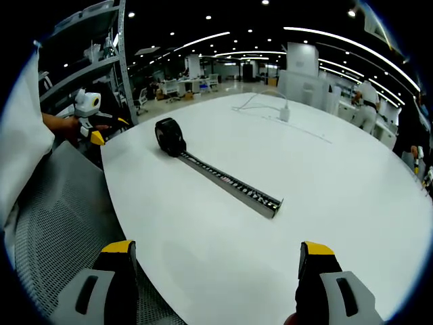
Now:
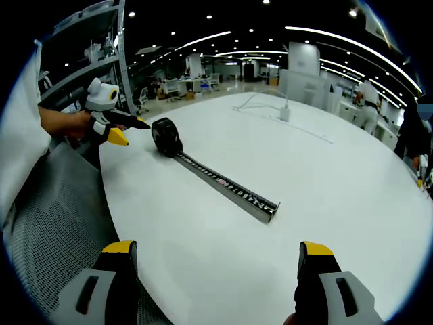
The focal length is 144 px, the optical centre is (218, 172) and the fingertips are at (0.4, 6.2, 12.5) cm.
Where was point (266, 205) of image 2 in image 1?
[270, 201]
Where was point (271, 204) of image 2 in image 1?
[275, 200]
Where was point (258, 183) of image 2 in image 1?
[261, 181]
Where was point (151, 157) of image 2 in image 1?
[155, 156]
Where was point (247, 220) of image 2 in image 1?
[251, 217]
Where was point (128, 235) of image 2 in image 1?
[134, 233]
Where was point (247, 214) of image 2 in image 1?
[252, 211]
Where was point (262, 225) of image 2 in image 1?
[266, 221]
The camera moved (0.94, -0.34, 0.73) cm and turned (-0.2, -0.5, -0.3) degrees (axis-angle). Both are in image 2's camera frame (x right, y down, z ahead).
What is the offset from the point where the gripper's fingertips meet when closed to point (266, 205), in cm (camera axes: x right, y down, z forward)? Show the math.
Same point in image 1: (270, 201)
Lens distortion: small
Corrected for the turn = (270, 201) rotated by (0.2, 0.5, 0.3) degrees = (271, 201)
Shift in x = 271 - 266 = 5 px, too small to triangulate
Depth by eye: about 19.0 cm
Right of the camera: about 6.8 cm
Down from the camera: about 4.7 cm
Offset = (right, down, depth) - fingertips = (6.8, 4.7, 19.0) - (0.4, 6.2, 12.5) = (6.4, -1.5, 6.5) cm
Between the fingers? no
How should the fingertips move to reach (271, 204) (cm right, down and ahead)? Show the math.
Same point in image 1: (275, 200)
Lens distortion: small
Corrected for the turn = (275, 200) rotated by (0.2, 0.5, 0.3) degrees = (276, 200)
Shift in x = 276 - 271 = 5 px, too small to triangulate
Depth by eye: about 19.0 cm
Right of the camera: about 7.5 cm
Down from the camera: about 4.6 cm
Offset = (right, down, depth) - fingertips = (7.5, 4.6, 19.0) - (0.4, 6.2, 12.5) = (7.1, -1.6, 6.5) cm
Between the fingers? no
